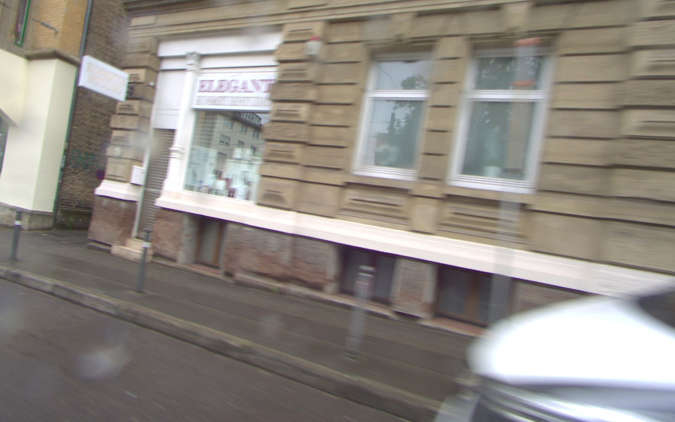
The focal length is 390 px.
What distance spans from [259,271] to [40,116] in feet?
27.9

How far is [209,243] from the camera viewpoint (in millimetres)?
8026

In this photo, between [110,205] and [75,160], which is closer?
[110,205]

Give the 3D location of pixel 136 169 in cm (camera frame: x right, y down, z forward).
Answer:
(-449, -89, 860)

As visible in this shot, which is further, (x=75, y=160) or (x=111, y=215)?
(x=75, y=160)

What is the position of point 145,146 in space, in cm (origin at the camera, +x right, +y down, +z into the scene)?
(-437, -141, 879)

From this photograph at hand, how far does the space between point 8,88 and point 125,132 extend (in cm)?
494

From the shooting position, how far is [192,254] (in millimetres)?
8042

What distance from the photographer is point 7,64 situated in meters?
10.6

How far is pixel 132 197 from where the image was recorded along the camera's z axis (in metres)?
8.62

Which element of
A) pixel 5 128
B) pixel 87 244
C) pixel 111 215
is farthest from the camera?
pixel 5 128

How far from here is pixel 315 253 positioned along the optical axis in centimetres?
635

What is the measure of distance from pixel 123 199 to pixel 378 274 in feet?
19.5

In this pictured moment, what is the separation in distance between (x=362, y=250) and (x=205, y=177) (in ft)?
13.4

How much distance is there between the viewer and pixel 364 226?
6.17 m

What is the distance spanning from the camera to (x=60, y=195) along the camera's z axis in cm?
1096

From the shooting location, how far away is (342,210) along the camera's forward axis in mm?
6404

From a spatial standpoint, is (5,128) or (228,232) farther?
(5,128)

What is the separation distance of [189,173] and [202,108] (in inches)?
52.9

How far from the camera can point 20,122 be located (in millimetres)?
10981

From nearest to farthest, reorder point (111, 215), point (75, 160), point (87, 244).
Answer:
point (111, 215) → point (87, 244) → point (75, 160)

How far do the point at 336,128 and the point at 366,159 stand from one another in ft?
2.32

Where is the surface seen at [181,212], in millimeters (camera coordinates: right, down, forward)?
(-3192, 29, 7865)
